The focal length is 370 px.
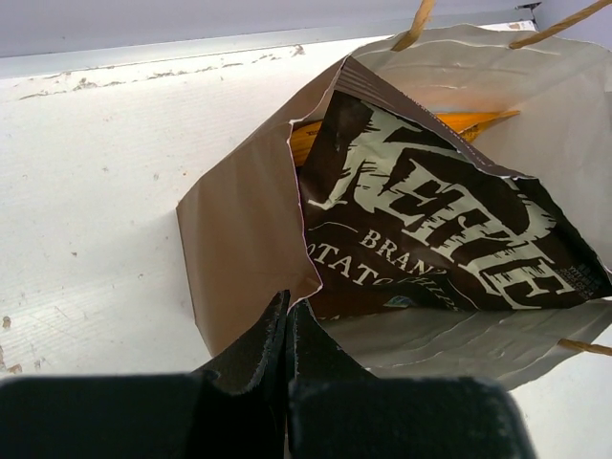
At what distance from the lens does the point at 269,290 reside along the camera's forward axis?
0.546ft

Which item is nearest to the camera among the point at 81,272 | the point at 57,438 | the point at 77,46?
the point at 57,438

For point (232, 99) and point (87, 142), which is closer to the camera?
point (87, 142)

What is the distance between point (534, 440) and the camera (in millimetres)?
479

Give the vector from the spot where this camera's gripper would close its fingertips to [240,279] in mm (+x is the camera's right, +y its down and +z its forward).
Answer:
(-29, 0, 47)

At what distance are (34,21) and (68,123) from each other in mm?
86

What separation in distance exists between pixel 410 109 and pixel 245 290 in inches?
4.57

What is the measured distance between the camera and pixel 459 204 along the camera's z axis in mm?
184

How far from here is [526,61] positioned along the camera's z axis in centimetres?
20.9

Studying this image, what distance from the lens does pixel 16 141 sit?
31.8 cm

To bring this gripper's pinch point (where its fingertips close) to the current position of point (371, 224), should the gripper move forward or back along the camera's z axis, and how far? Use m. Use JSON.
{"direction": "forward", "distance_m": 0.055}

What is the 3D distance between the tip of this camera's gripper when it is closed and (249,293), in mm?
46

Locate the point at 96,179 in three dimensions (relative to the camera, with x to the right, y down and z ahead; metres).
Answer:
(-0.197, -0.048, 0.336)

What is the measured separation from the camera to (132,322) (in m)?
0.329

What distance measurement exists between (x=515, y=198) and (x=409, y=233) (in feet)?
0.187

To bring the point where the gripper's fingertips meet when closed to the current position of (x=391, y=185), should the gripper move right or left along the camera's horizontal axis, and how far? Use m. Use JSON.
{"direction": "right", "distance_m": 0.046}

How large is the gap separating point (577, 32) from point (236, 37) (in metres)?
0.582

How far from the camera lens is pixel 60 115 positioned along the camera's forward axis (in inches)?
13.13

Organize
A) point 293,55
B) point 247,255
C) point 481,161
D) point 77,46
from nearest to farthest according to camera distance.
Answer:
point 481,161 → point 247,255 → point 77,46 → point 293,55

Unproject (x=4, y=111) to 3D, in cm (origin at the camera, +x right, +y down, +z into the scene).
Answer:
(-26.5, -10.4, 31.8)

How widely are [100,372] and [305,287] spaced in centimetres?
26.8

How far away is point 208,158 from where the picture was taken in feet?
1.238

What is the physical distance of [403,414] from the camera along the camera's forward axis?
3.3cm

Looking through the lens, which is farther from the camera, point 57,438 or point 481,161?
point 481,161

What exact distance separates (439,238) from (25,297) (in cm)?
32.5

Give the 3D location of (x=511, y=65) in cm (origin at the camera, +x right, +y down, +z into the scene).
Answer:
(11.3, -9.5, 21.0)

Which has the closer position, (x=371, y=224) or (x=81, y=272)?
(x=371, y=224)
